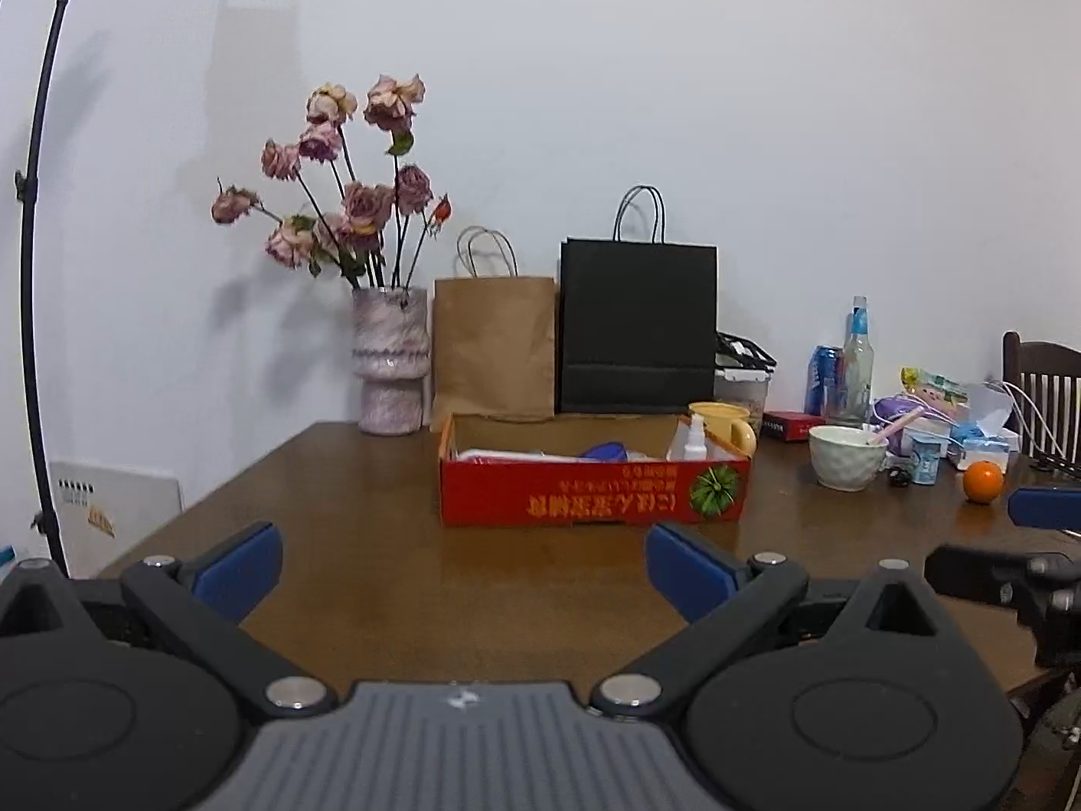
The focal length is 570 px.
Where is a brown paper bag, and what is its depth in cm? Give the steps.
Pixel: (491, 325)
Edges: (432, 328), (554, 330)
Span in pixels = sqrt((554 - 432)^2 + (330 - 328)^2) = 122 px
Real span: about 20.7 cm
Depth = focal length * real span / span in pixels = 570 * 20.7 / 122 = 96.7 cm
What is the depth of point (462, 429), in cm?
77.3
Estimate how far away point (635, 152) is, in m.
0.933
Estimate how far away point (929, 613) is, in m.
0.064
